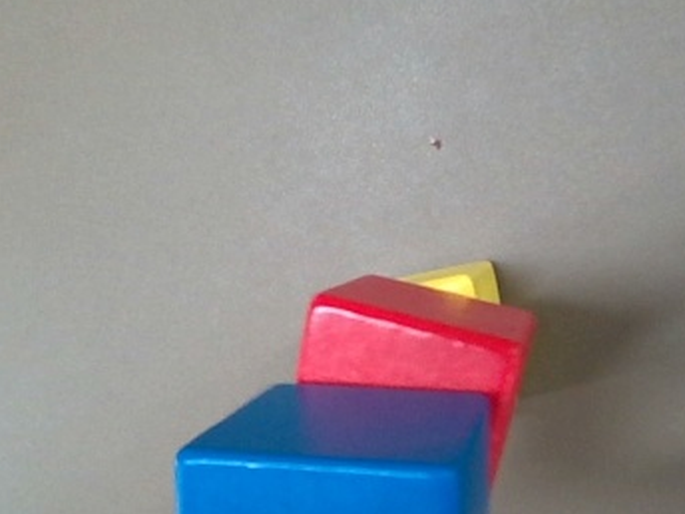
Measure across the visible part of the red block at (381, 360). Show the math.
Actual span: about 4.9 cm
Endpoints: (303, 339), (517, 397)
Apparent span = sqrt((517 - 303)^2 + (397 - 339)^2) = 222 px
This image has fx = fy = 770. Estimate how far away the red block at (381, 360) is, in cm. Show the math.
Depth = focal length * actual span / apparent span = 770 * 4.9 / 222 = 17.0 cm
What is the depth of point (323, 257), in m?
0.274
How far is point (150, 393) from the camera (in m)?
0.303
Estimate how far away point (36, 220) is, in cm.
30.1
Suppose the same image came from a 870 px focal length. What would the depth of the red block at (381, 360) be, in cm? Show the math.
Depth = focal length * actual span / apparent span = 870 * 4.9 / 222 = 19.2 cm
